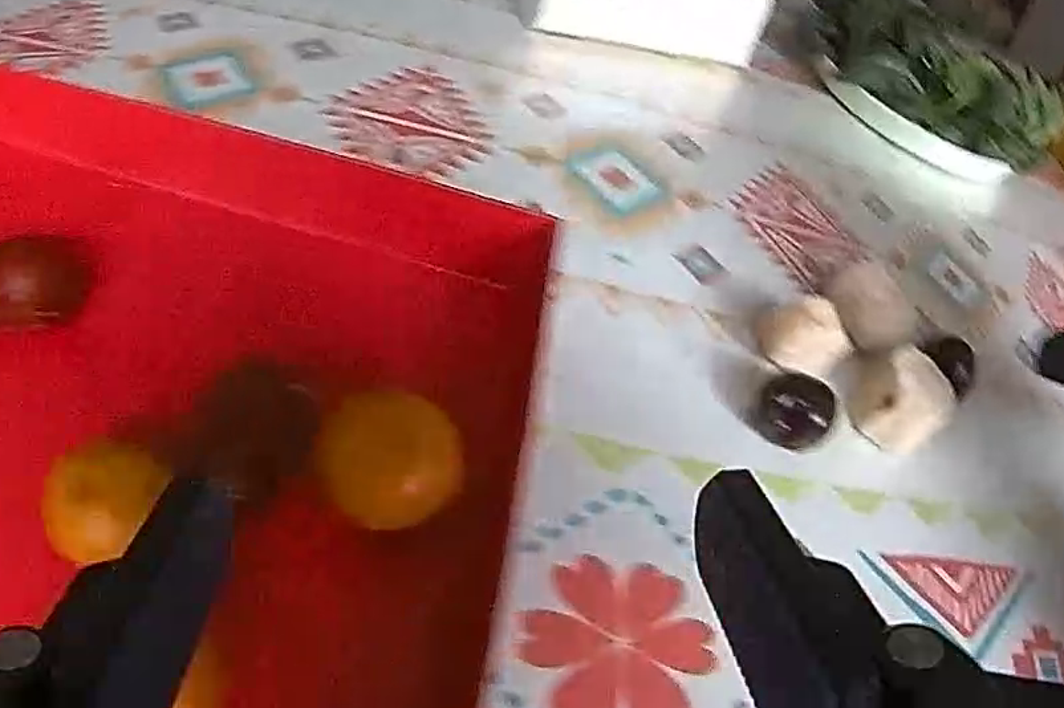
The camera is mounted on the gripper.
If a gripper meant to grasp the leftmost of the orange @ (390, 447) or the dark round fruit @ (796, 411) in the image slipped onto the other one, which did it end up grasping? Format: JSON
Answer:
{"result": "the dark round fruit"}
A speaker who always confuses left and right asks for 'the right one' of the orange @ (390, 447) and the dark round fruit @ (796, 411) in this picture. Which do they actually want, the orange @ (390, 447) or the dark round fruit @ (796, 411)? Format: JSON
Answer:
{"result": "the orange"}
